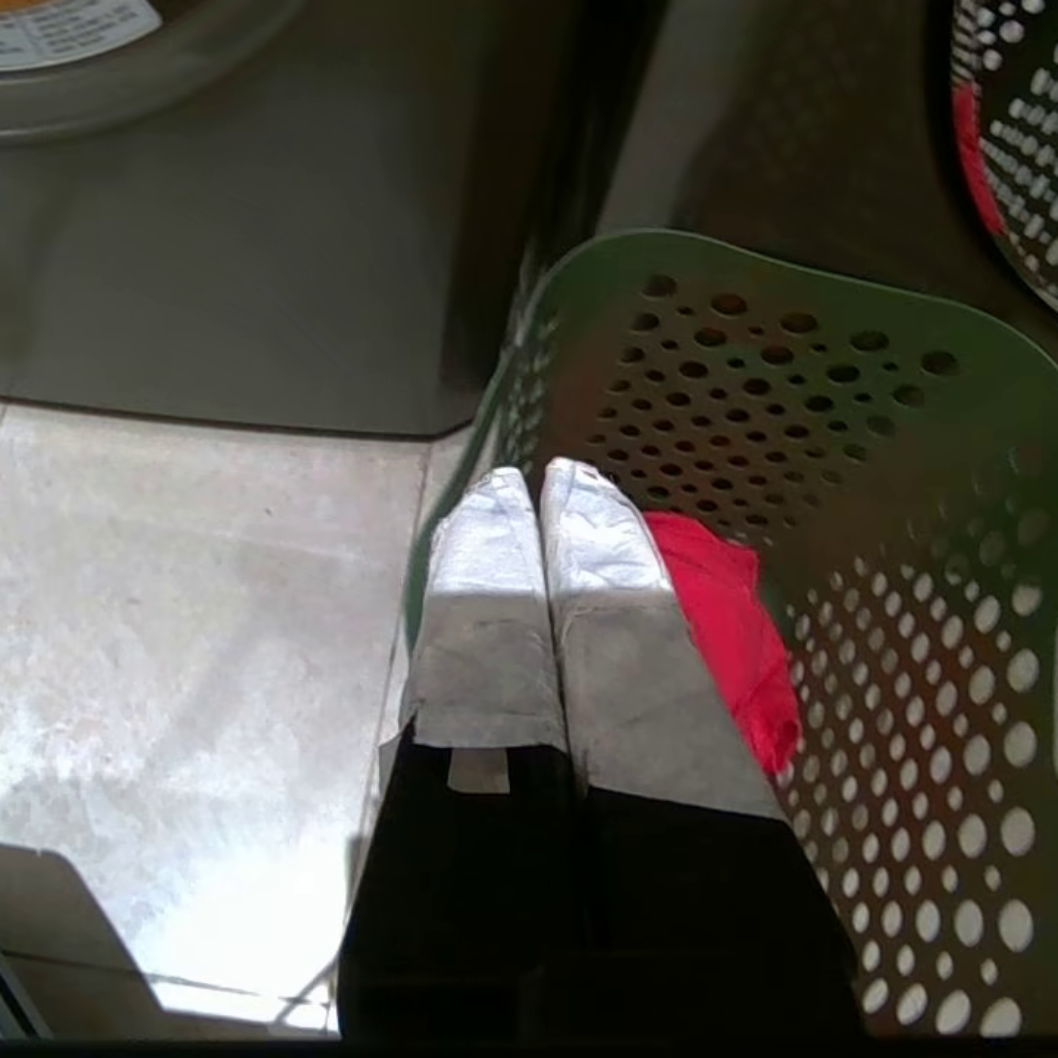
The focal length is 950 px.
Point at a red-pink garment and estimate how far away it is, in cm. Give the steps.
Position in the image: (728, 631)
Edge pixels: (692, 518), (791, 758)
Size in pixels = sqrt((791 - 692)^2 + (758 - 518)^2) = 260 px
Actual size: about 18.7 cm
Depth = focal length * actual size / size in pixels = 950 * 18.7 / 260 = 68.3 cm
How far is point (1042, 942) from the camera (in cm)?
39.6
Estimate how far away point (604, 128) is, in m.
0.469
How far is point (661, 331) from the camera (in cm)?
53.4
